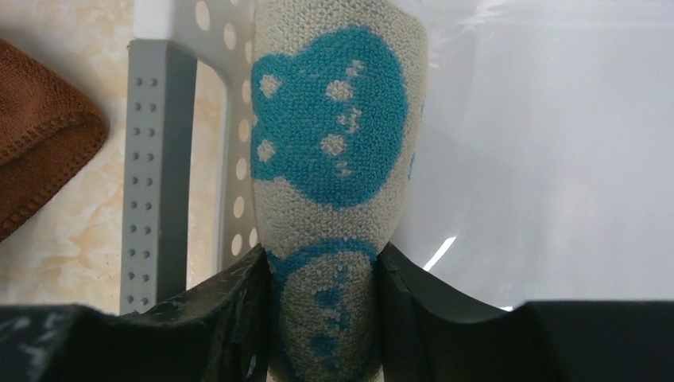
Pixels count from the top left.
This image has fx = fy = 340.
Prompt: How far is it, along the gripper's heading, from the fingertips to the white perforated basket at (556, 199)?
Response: That'd be 0.6 in.

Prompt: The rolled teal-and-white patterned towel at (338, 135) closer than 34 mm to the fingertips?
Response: No

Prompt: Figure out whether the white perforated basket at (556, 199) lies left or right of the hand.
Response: From what I can see, right.

